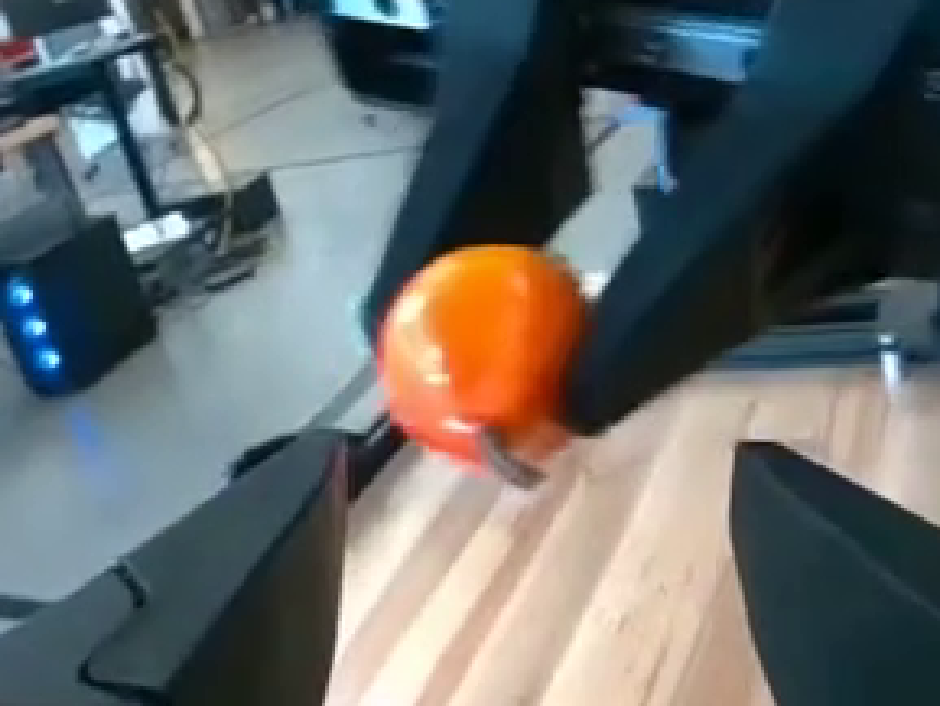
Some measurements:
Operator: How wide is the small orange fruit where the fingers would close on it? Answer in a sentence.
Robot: I'd put it at 1.0 inches.
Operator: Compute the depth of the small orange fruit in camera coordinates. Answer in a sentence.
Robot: Its depth is about 5.1 inches.
